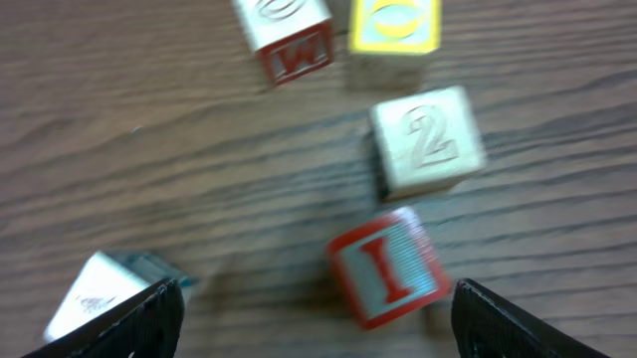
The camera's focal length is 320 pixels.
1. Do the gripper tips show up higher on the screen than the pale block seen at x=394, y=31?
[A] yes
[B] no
B
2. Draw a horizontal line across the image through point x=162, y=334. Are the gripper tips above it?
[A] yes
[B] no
A
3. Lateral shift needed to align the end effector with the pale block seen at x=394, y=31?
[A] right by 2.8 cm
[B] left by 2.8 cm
A
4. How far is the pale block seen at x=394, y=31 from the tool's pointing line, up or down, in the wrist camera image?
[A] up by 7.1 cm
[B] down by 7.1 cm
A
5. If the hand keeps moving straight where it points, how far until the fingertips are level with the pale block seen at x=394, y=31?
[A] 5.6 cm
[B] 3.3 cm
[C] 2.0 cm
A
